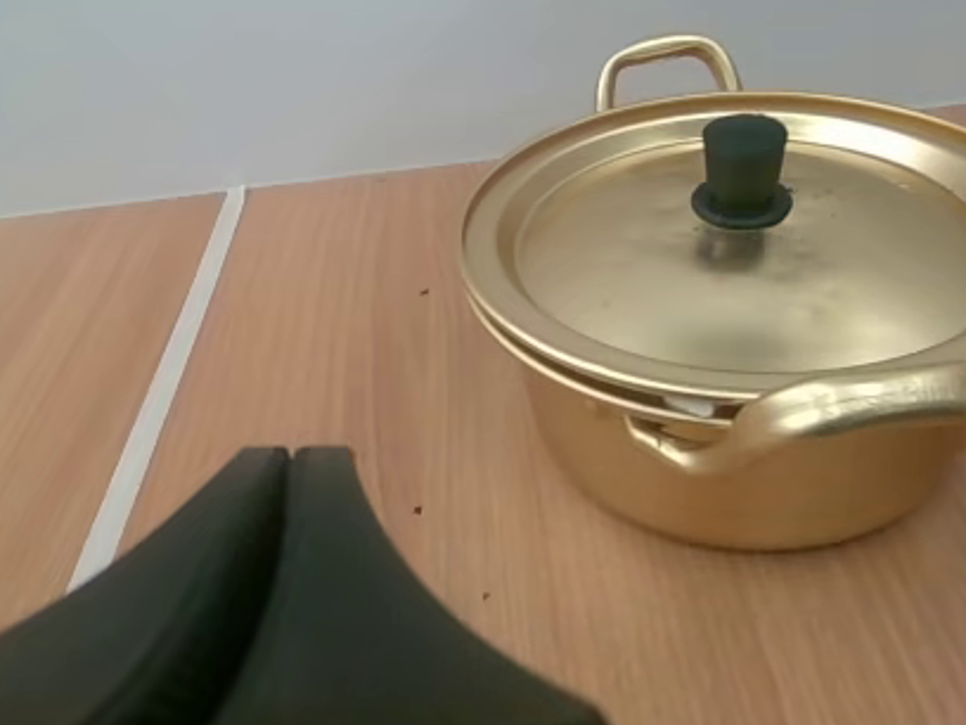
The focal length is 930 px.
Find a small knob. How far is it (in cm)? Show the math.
Location: (744, 164)
Edge pixels: (742, 114), (742, 231)
Apparent size = 231 - 114 = 117 px
Actual size ≈ 3.3 cm
Depth = focal length · actual size / apparent size = 930 · 3.3 / 117 = 26.2 cm
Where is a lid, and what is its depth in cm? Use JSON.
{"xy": [872, 259], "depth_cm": 24.6}
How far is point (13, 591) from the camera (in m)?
0.293
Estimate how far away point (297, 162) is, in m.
0.500
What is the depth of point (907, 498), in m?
0.247
